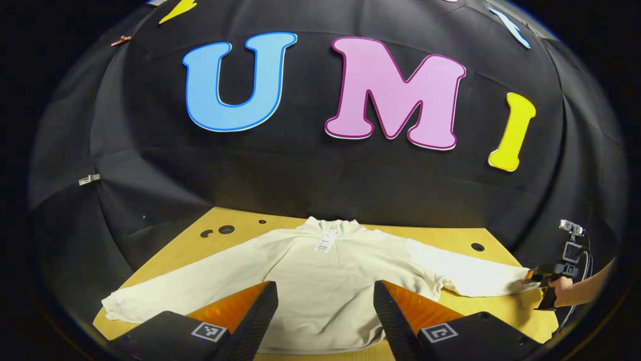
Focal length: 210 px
Taking depth into account, what's the distance between the cream garment near <327, 285> and the surface at <394, 261>? Tell me briefly.
Answer:
The Euclidean distance from the cream garment near <327, 285> to the surface at <394, 261> measures 0.185 meters.
Depth estimate for the cream garment near <327, 285>, please. Tell me briefly.
Answer:
Relative to the camera, the cream garment near <327, 285> sits at a depth of 0.378 meters.
Compute the depth of the surface at <213, 322> in camera coordinates. Tell me briefly.
Answer:
The surface at <213, 322> appears at a camera distance of 0.071 meters.
What distance separates the surface at <390, 153> from the camera? Tell me briefly.
Answer:
Relative to the camera, the surface at <390, 153> sits at a depth of 0.507 meters.
Please give distance of the surface at <390, 153> from the surface at <415, 231>. Tell me briefly.
Answer:
As the crow flies, the surface at <390, 153> to the surface at <415, 231> is 0.315 meters.
depth from camera for the surface at <349, 74>
Tell me briefly.
Answer:
In camera coordinates, the surface at <349, 74> has a depth of 0.410 meters.
